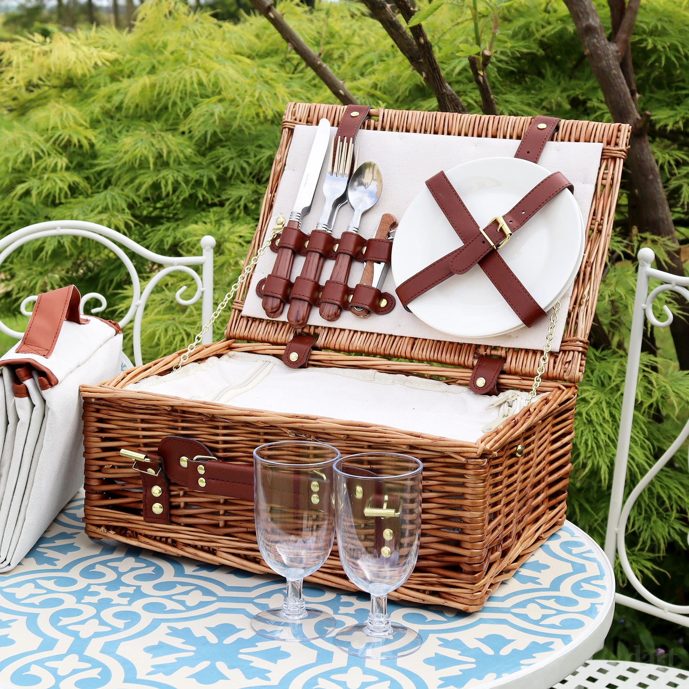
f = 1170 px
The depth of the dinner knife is 1.3 meters.
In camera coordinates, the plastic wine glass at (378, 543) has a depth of 0.9 meters.
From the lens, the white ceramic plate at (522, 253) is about 1.2 meters away.
